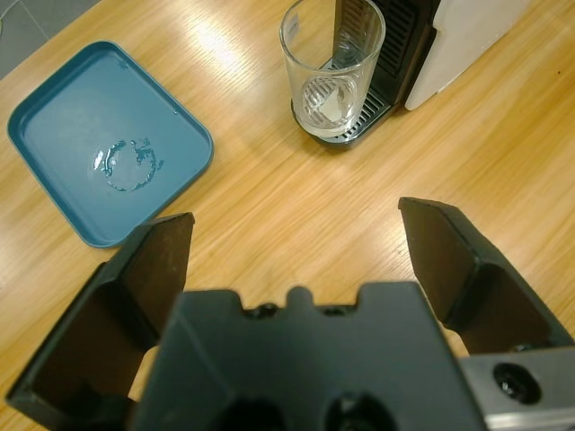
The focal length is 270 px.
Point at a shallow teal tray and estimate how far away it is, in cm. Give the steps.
Pixel: (54, 117)
Endpoints: (48, 193), (166, 91)
Span in the image = √((166 − 48)² + (193 − 91)²) = 156 px
True span ≈ 17.1 cm
Depth = focal length × true span ÷ span in the image = 270 × 17.1 ÷ 156 = 29.6 cm
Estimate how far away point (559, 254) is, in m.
0.242
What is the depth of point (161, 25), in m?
0.337
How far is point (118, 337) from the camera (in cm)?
7.5
